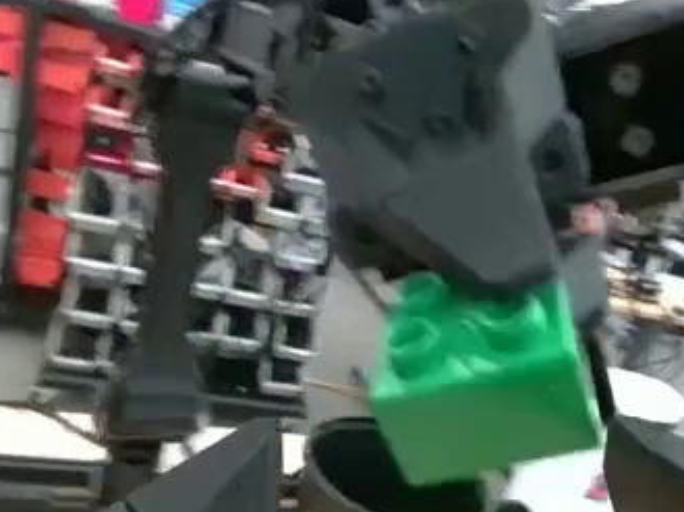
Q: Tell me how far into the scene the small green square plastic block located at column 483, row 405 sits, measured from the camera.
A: 4.0 in
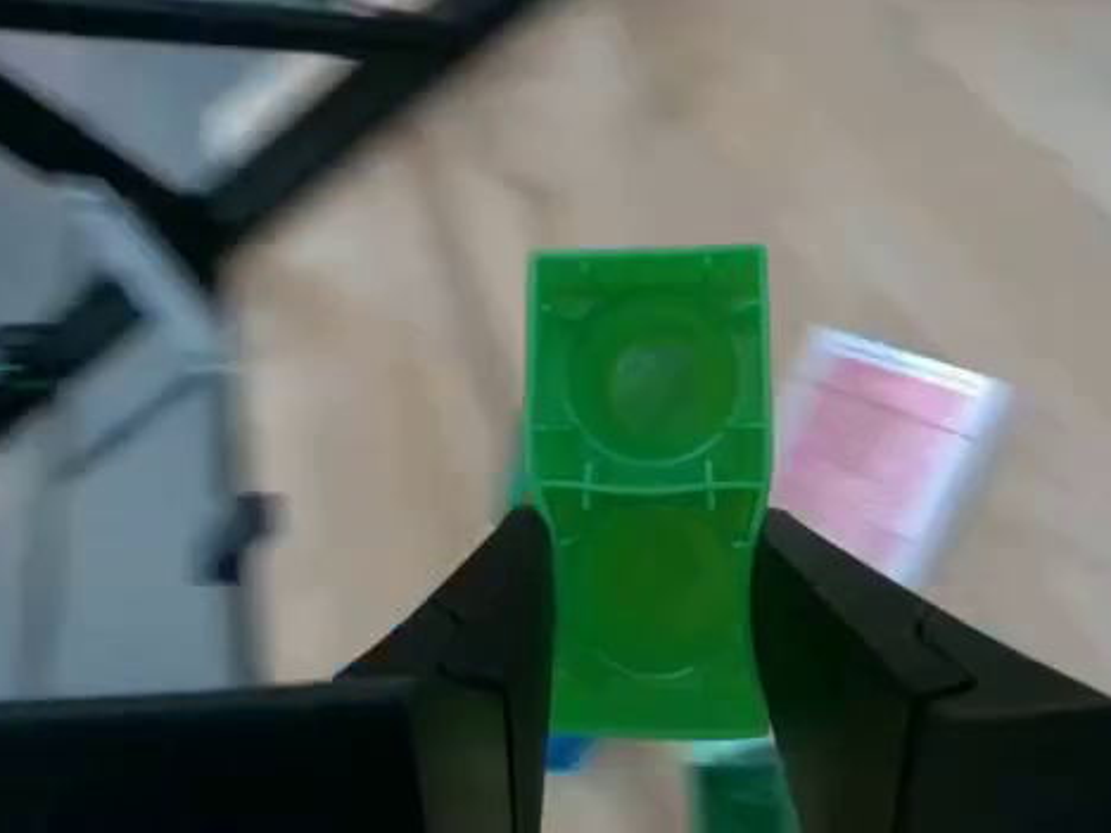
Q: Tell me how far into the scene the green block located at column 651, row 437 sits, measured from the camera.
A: 3.9 in
